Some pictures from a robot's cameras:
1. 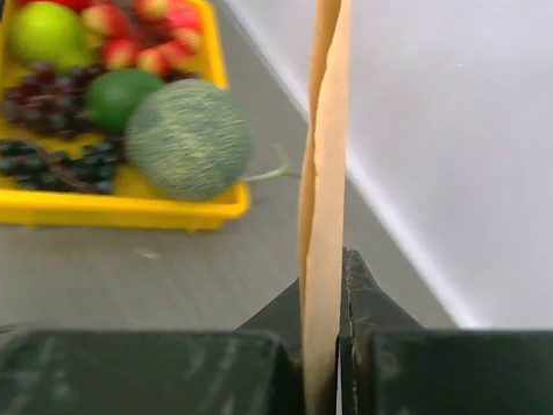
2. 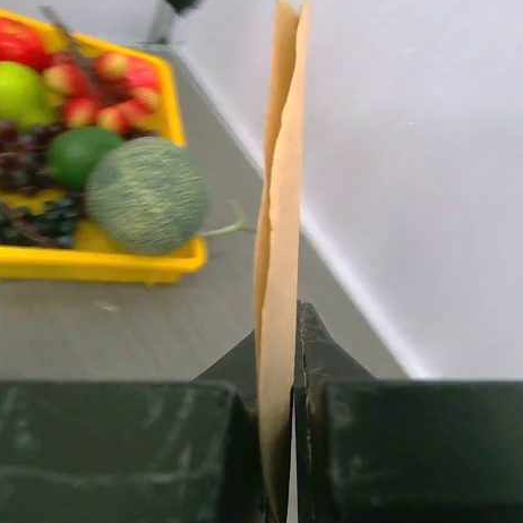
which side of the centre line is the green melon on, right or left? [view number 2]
left

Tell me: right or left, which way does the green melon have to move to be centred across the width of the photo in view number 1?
right

